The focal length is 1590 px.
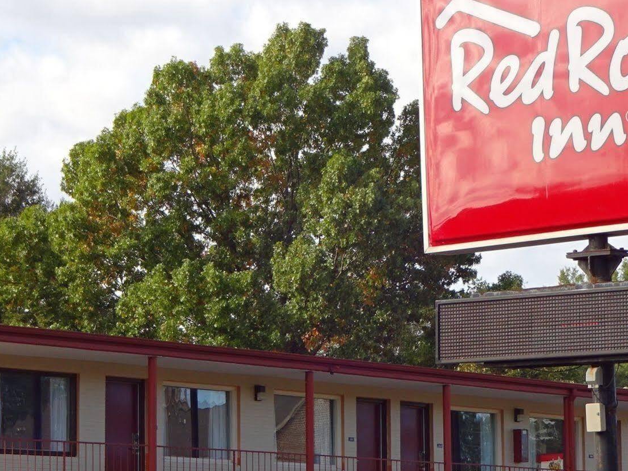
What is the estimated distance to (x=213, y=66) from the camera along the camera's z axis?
44.8 metres

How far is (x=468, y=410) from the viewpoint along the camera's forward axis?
3200cm

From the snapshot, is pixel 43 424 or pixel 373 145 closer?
pixel 43 424

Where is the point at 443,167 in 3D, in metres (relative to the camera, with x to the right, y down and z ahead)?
(1.05, -0.55, 12.90)

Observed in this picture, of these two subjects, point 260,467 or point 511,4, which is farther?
point 260,467

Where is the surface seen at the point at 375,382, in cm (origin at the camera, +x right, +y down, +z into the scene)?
(114, 274, 2935)

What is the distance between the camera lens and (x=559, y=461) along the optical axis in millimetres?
33228

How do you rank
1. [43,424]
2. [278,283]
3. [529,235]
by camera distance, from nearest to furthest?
[529,235] < [43,424] < [278,283]

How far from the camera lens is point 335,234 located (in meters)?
41.3

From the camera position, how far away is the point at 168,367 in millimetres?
26848

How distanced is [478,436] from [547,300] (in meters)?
20.8

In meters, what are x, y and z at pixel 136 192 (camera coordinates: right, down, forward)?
(-4.77, -1.16, 42.99)

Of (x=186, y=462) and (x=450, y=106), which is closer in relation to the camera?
(x=450, y=106)

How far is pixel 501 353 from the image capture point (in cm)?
1193

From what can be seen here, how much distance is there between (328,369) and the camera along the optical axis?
90.4ft

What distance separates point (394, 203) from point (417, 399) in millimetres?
11904

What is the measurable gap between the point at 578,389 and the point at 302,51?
52.0 ft

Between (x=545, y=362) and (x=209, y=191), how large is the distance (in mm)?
31233

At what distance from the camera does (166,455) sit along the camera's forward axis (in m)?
26.7

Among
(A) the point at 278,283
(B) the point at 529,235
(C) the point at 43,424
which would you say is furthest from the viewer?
(A) the point at 278,283

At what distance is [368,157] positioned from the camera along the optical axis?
146 ft

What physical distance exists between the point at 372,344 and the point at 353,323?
1505 mm

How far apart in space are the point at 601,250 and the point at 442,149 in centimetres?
166
